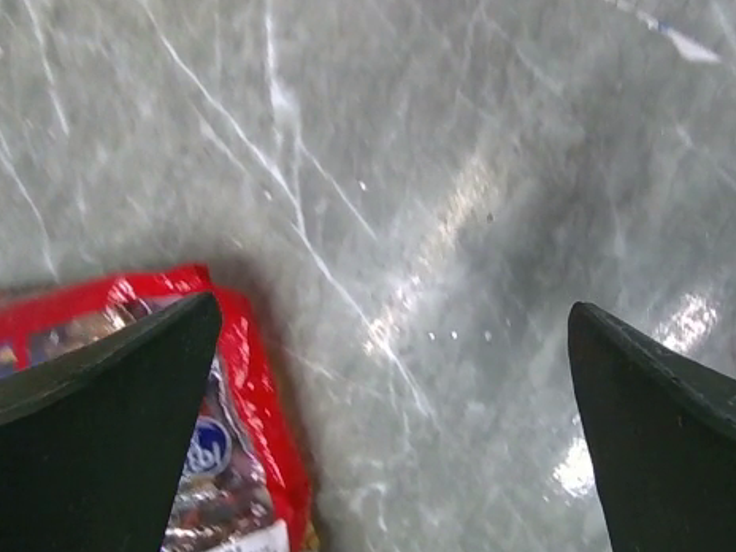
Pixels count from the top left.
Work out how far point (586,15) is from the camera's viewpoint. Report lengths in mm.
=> 248mm.
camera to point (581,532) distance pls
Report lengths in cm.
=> 27.9cm.
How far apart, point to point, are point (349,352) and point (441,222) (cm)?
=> 7.8cm.
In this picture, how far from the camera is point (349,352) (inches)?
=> 12.0in.
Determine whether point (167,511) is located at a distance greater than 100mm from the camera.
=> Yes.
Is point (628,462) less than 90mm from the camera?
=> No.
